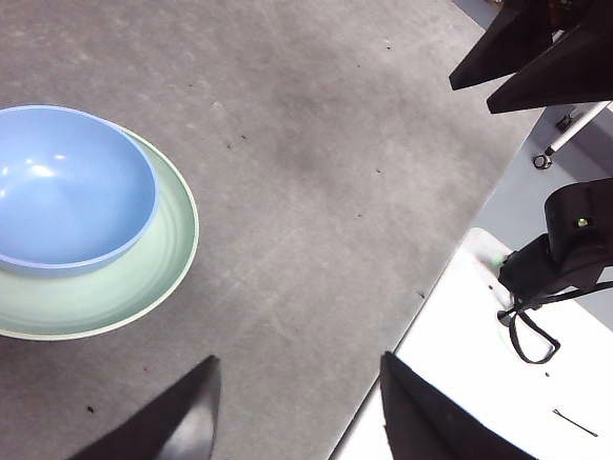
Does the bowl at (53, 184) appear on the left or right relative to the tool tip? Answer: left
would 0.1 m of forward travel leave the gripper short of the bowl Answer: yep
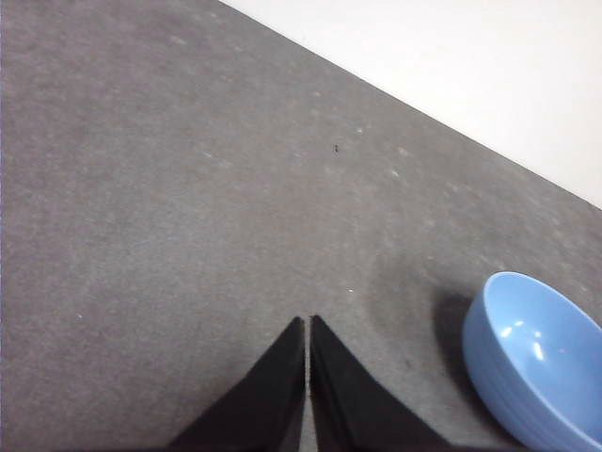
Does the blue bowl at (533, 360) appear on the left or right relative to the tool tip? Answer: right
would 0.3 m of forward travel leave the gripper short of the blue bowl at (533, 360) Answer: nope
